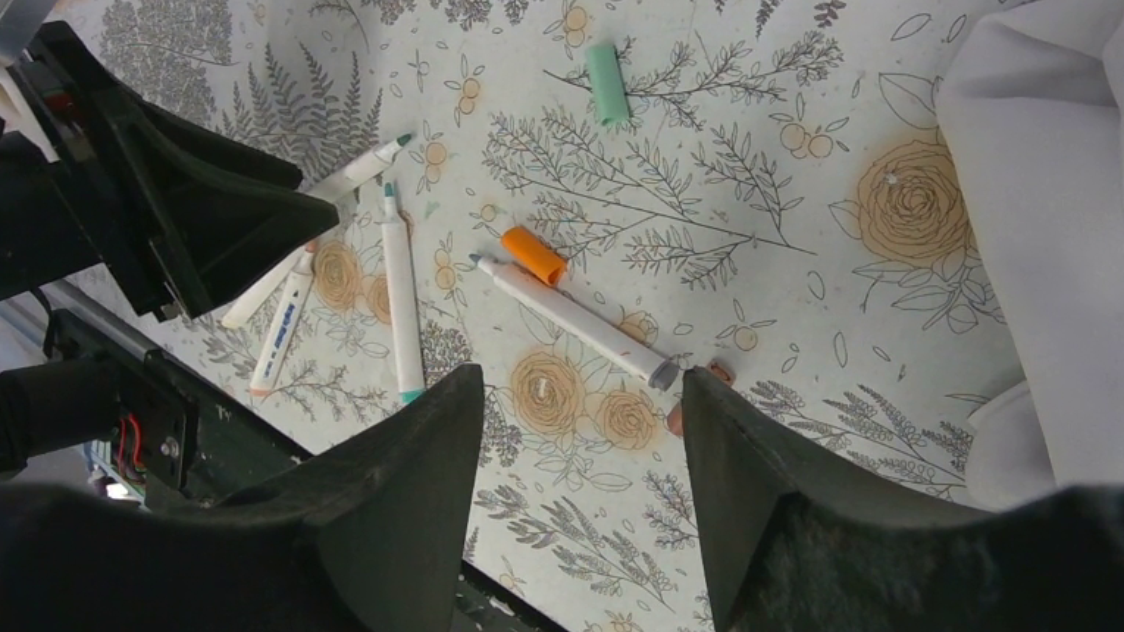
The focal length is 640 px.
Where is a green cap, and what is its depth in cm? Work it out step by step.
Pixel: (606, 85)
Edges: (598, 42), (615, 124)
Size in pixels = sqrt((615 - 598)^2 + (124 - 42)^2) = 84 px
Real size: about 3.5 cm
Depth = focal length * real size / size in pixels = 640 * 3.5 / 84 = 26.7 cm
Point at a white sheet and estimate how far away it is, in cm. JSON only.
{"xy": [1088, 160], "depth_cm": 17.6}
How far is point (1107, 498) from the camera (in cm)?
3.4
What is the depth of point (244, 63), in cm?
37.5
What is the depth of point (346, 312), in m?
0.356
